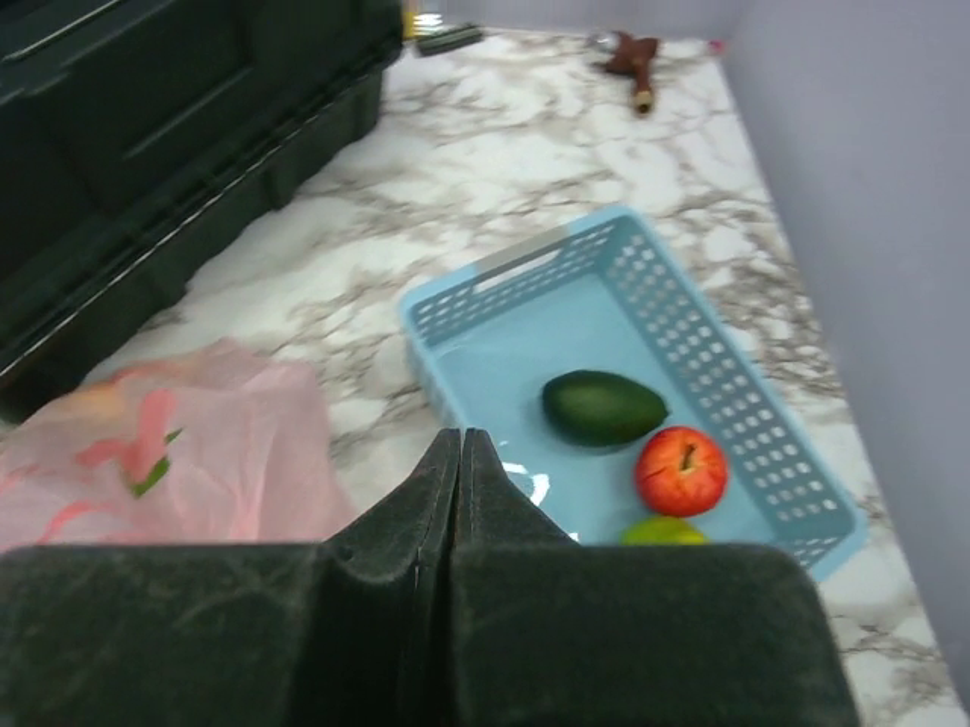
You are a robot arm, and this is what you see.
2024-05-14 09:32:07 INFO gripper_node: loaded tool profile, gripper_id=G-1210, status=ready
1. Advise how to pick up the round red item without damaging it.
Grip gently around its sides.
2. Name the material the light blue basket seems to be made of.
Plastic
3. Before grasping the red apple at <681, 470>, should you move the gripper right? Reply YES or NO.
YES
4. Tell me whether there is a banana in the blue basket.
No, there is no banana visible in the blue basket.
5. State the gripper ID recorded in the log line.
G-1210
